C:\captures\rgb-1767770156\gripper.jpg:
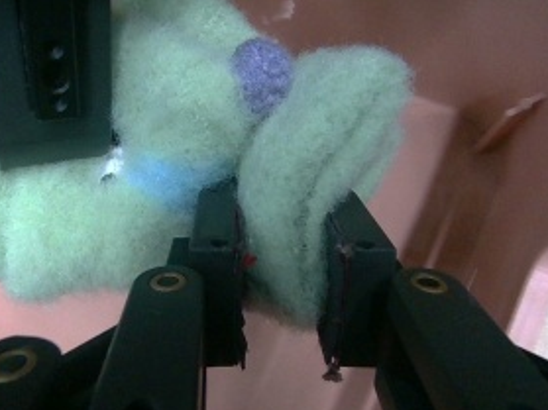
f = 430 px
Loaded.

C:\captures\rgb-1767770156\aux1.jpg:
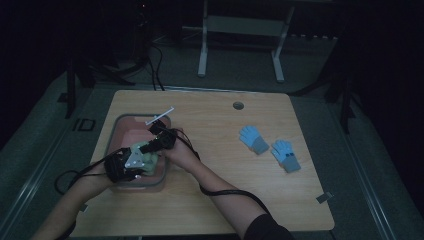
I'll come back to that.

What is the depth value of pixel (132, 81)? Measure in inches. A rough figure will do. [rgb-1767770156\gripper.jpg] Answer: 3 inches
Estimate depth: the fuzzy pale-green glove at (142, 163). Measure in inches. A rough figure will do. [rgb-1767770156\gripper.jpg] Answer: 3 inches
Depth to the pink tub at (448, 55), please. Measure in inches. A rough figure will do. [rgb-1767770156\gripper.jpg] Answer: 5 inches
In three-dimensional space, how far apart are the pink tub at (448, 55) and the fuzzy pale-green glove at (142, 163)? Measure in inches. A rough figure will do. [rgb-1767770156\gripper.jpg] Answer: 4 inches
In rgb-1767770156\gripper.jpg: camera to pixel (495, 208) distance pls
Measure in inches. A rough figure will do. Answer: 6 inches
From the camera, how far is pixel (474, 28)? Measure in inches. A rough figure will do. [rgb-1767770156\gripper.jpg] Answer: 5 inches
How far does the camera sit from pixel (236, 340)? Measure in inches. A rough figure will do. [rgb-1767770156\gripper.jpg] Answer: 3 inches
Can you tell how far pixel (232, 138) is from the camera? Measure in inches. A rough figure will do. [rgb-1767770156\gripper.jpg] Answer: 3 inches
